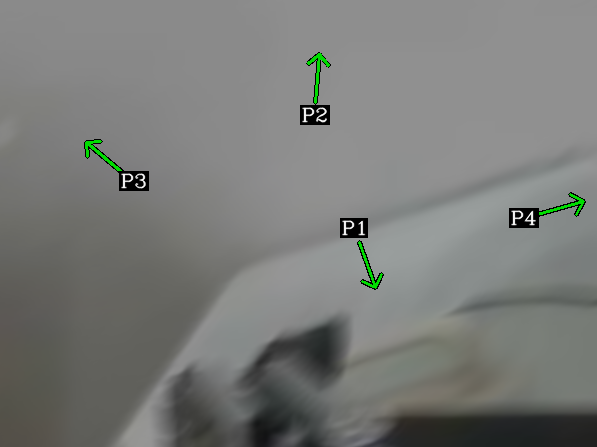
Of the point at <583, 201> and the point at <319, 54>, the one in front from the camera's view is the point at <583, 201>.
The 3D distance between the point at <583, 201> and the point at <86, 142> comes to 0.489 m.
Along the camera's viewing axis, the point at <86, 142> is 0.842 m out.
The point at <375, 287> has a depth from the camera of 0.632 m.
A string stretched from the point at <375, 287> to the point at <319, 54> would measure 0.240 m.
